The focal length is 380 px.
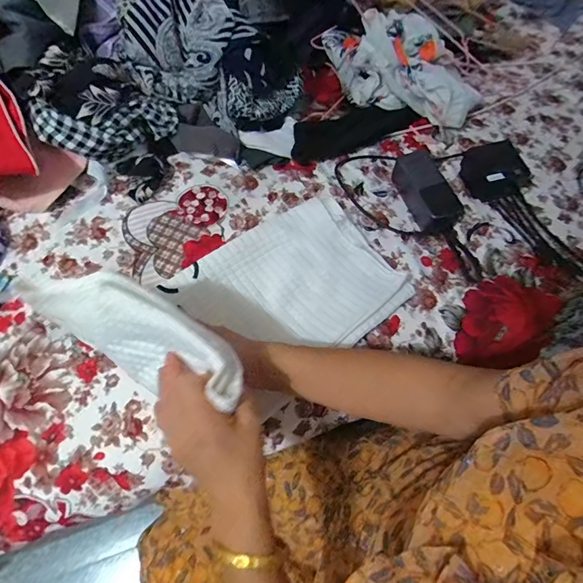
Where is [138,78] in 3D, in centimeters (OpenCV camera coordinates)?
(-22.7, -31.8, 56.6)

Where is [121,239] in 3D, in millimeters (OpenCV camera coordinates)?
(-250, -76, 559)

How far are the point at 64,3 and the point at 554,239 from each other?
0.81 m

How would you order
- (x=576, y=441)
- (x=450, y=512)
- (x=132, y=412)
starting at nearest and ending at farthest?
(x=576, y=441) < (x=450, y=512) < (x=132, y=412)

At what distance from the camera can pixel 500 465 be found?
257 millimetres

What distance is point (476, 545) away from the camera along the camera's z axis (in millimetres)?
239

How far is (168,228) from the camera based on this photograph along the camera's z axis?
56.8 centimetres

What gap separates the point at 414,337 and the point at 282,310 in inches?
7.05

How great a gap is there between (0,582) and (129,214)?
0.78 m

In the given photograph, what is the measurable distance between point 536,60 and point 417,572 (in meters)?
0.88

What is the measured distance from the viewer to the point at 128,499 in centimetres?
43.5

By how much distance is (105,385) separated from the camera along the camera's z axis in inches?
18.46

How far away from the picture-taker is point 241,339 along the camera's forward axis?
0.42 m

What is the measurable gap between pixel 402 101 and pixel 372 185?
0.495 ft

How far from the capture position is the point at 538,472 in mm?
238

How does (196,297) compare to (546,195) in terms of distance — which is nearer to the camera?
(196,297)

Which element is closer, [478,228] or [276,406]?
[276,406]

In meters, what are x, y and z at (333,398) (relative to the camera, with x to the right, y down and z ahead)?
(0.046, 0.115, 0.409)

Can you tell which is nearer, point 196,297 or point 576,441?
point 576,441

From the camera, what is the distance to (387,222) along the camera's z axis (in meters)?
0.58

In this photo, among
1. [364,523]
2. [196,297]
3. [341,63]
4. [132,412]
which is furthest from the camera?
[341,63]

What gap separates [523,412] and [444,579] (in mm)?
129

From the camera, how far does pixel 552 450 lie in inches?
9.17
